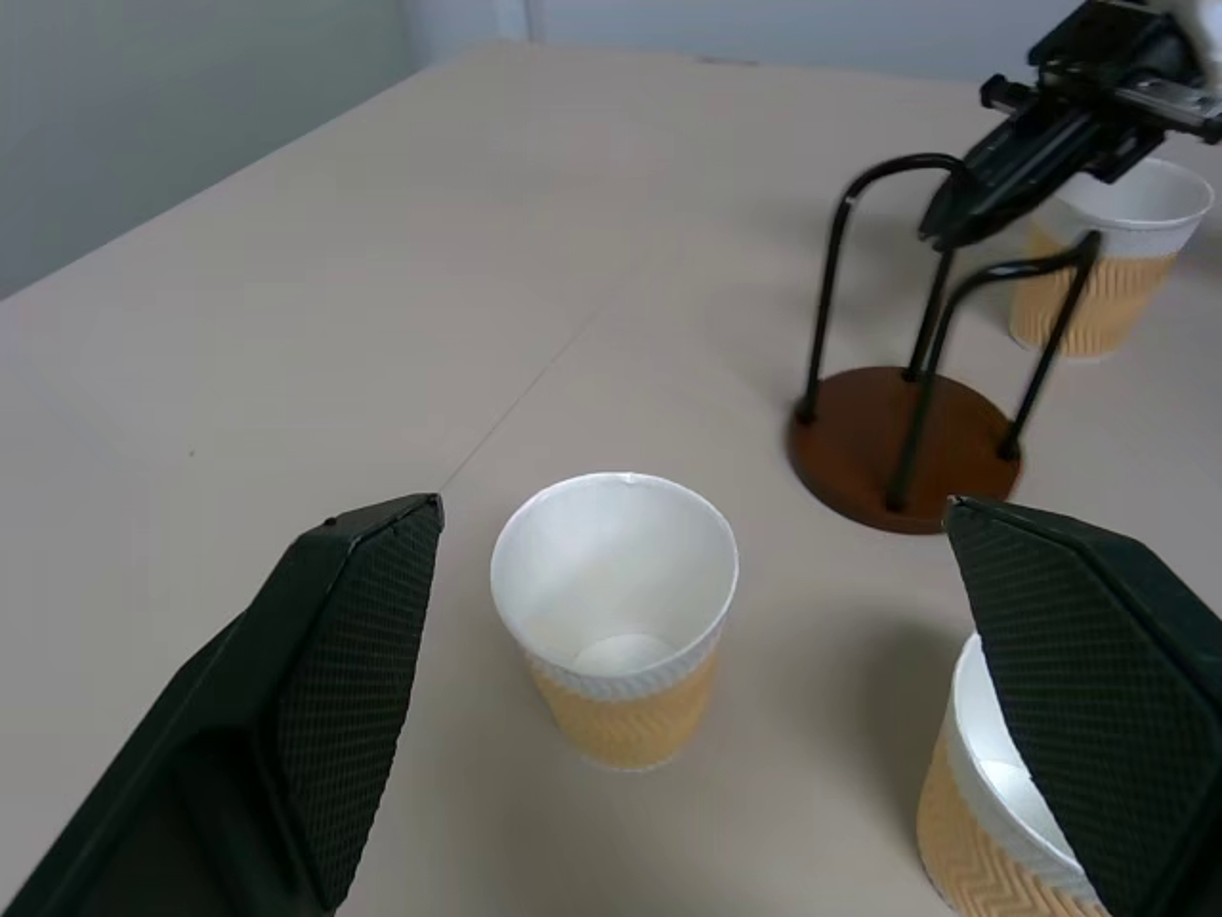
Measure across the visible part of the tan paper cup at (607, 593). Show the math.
True size ≈ 8.8 cm
Edges: (572, 740), (637, 474)
Apparent size = sqrt((637 - 572)^2 + (740 - 474)^2) = 274 px
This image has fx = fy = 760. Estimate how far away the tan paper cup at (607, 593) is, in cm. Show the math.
Distance from the camera = focal length * true size / apparent size = 760 * 8.8 / 274 = 24.4 cm
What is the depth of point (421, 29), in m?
0.908
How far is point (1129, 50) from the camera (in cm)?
26.1
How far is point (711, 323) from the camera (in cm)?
42.1
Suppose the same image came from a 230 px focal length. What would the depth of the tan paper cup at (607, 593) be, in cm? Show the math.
Distance from the camera = focal length * true size / apparent size = 230 * 8.8 / 274 = 7.4 cm
